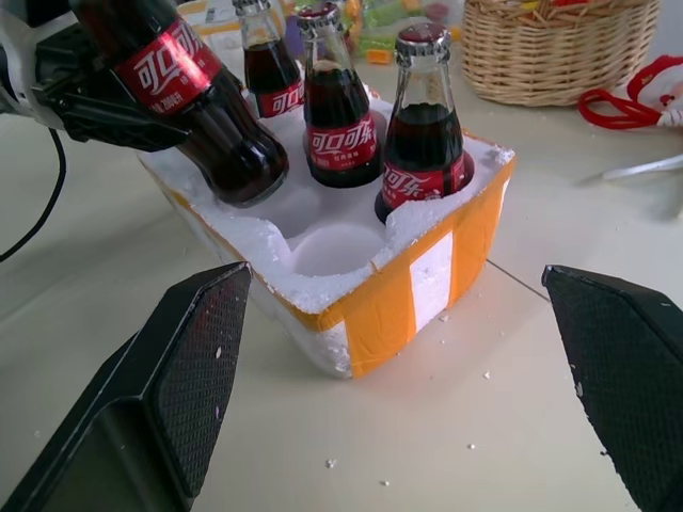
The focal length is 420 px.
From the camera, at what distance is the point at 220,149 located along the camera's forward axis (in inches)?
9.63

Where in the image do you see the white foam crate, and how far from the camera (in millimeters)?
(352,277), 212 millimeters

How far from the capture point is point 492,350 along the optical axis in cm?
28.2

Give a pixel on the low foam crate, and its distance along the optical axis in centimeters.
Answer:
[411,282], 24.2 centimeters

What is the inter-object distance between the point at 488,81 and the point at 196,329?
1.673ft

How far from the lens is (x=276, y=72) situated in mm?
340

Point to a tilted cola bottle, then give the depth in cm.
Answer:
(204, 101), 22.5 cm

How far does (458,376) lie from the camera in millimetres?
274

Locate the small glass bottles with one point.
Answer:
(338, 107)

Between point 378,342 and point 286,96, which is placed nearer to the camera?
point 378,342

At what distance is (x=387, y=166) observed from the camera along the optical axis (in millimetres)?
255

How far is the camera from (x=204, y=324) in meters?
0.07

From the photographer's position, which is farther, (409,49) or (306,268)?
(306,268)

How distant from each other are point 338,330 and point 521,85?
395mm

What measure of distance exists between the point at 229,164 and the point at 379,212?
101mm

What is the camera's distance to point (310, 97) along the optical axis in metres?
0.28

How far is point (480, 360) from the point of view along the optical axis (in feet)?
0.92

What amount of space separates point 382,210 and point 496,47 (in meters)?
0.30

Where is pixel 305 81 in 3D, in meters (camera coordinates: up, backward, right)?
(0.117, -0.282, -0.021)

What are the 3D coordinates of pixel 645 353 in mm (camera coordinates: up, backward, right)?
(-16, -67, 49)
